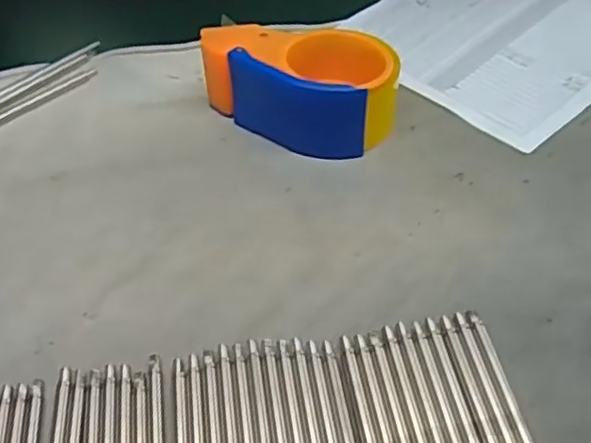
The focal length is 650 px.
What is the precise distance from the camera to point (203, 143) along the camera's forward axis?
0.48m

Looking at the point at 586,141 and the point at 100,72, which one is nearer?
the point at 586,141

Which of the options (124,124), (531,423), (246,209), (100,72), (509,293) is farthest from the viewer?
(100,72)

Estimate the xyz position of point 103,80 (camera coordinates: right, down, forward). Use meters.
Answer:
(-0.158, -0.116, 0.541)

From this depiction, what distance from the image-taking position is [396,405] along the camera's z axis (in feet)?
1.06

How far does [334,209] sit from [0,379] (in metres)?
0.22

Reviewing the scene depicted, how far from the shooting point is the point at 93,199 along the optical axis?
1.466 ft

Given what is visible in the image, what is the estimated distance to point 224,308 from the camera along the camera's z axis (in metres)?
0.38

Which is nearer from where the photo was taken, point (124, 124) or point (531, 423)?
point (531, 423)

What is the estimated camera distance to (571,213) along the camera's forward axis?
0.41 meters

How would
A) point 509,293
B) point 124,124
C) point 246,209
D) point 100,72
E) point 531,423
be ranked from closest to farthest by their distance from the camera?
1. point 531,423
2. point 509,293
3. point 246,209
4. point 124,124
5. point 100,72

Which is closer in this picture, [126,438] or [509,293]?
[126,438]

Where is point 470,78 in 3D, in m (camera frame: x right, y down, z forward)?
(0.137, -0.112, 0.510)

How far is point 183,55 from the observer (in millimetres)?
549

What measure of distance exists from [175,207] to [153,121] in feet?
0.32

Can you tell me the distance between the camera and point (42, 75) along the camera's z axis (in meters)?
0.55

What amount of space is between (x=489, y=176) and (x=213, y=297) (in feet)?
0.65

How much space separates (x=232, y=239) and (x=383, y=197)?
101 millimetres

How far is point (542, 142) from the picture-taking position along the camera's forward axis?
45.7 cm

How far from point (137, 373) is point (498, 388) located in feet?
0.61

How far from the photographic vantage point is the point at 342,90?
0.42 m

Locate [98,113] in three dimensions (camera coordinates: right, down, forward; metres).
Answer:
(-0.153, -0.084, 0.511)

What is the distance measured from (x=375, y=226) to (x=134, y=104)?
22.6 cm
